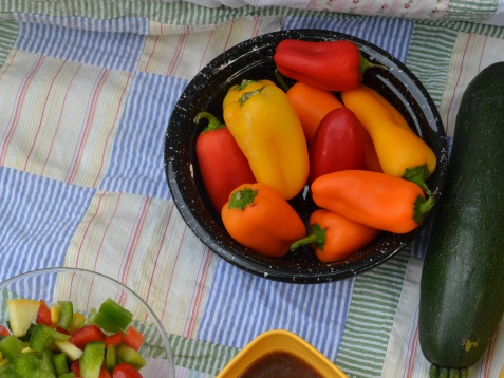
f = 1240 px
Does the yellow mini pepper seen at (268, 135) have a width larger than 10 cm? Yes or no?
No
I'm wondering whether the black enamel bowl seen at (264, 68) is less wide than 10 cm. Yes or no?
No
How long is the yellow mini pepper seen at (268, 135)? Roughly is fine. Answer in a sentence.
I make the yellow mini pepper seen at (268, 135) about 8 cm.
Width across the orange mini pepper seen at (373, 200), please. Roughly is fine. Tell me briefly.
About 3 cm, judging by the image.
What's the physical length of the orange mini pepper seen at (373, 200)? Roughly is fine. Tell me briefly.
Roughly 8 cm at its longest.
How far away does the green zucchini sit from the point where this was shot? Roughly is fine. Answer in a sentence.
That's 80 cm.
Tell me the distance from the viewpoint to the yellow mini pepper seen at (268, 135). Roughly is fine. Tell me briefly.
About 79 cm.
